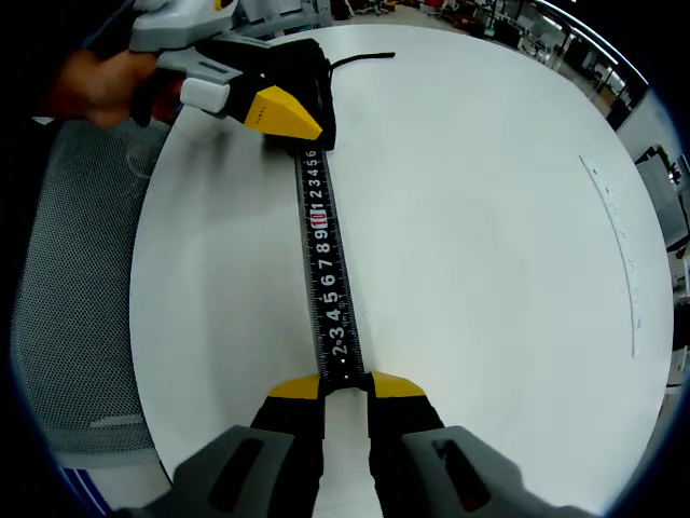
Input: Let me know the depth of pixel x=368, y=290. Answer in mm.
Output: 136 millimeters
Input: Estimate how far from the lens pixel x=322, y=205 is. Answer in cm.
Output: 13.6 centimeters
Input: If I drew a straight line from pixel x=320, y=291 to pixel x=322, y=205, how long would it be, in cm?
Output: 5.3 centimeters
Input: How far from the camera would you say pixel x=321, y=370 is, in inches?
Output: 4.3 inches
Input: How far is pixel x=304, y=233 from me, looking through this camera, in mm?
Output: 133 millimeters
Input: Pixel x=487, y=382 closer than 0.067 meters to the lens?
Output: No
